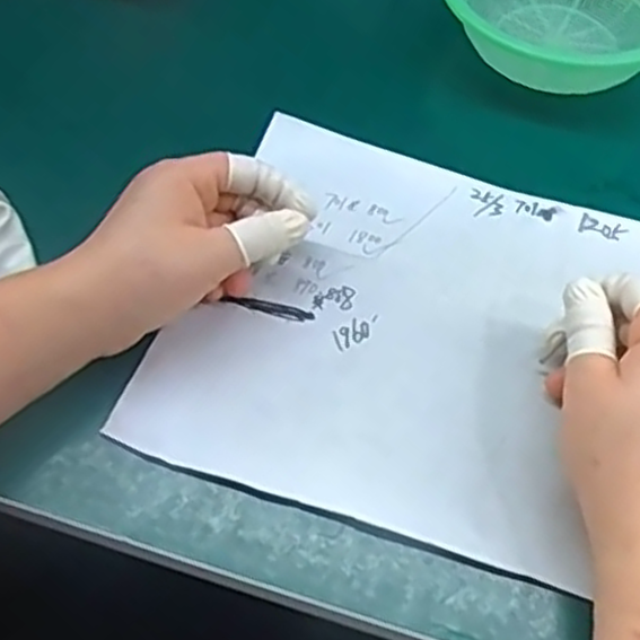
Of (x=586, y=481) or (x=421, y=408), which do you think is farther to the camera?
(x=421, y=408)

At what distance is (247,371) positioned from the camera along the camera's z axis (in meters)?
0.407

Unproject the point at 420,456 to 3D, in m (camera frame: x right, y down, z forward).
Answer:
(0.046, 0.060, 0.381)

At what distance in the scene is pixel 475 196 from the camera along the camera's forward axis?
463 mm

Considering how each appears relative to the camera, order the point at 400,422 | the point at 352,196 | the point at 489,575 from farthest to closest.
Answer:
1. the point at 352,196
2. the point at 400,422
3. the point at 489,575

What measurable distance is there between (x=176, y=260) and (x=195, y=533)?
0.115 meters

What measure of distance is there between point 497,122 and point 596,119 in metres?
0.066

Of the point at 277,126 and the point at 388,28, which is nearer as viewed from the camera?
the point at 277,126

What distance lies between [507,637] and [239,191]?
22.9 centimetres

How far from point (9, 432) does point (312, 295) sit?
150mm

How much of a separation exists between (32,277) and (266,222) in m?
0.104

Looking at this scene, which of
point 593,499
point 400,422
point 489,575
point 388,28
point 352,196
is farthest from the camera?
point 388,28

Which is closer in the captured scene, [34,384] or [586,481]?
[586,481]

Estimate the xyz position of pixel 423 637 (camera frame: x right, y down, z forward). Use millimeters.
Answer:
(42, 122, 345)

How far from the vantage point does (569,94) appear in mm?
512

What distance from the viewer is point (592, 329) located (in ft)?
1.151

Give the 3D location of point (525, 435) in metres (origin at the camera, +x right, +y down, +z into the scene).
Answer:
(0.094, 0.051, 0.382)

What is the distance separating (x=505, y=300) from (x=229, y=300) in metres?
0.139

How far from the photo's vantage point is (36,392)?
38.6cm

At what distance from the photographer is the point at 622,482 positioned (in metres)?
0.310

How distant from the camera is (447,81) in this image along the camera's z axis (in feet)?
1.826

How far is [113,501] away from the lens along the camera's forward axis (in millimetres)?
375

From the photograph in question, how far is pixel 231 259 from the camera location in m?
0.388
